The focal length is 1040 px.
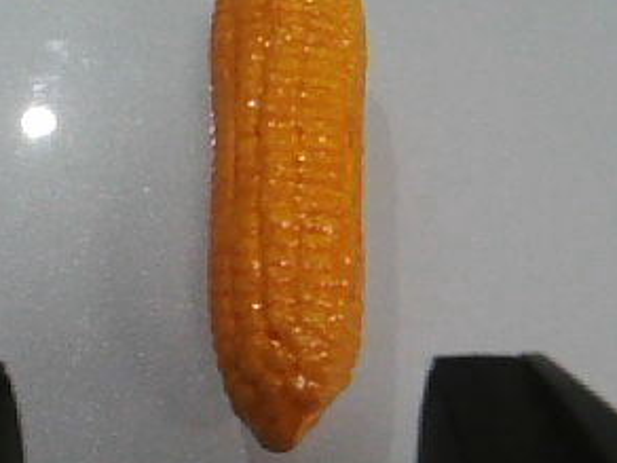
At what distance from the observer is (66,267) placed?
28.8cm

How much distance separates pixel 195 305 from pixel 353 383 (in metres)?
0.047

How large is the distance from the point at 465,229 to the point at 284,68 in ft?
0.242

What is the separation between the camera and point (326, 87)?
0.267 metres

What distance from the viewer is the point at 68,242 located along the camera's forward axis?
0.291 m

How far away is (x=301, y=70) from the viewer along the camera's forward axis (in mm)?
266

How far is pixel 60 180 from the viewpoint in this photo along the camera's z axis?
0.299 metres

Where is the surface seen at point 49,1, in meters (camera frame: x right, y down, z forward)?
(-0.083, -0.074, 0.326)

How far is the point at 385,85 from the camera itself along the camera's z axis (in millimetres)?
320

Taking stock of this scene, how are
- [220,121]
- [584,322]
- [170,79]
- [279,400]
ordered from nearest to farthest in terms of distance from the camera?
1. [279,400]
2. [220,121]
3. [584,322]
4. [170,79]

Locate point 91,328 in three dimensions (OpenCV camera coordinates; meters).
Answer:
(-0.059, 0.027, 0.281)

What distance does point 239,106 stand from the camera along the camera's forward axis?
0.263m

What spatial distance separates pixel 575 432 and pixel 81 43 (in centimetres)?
25.3

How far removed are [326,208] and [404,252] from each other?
0.165 ft

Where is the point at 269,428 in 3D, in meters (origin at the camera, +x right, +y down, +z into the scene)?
(-0.009, 0.045, 0.246)

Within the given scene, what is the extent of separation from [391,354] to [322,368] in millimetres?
44

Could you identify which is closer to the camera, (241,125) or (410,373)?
(241,125)

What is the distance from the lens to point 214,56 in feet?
0.914

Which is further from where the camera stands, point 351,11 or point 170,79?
point 170,79

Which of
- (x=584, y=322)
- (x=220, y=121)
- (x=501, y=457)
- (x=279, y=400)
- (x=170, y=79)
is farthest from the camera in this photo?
(x=170, y=79)

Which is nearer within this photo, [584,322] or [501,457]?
[501,457]

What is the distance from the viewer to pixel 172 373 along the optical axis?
278 mm

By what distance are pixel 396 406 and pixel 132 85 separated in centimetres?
12.3
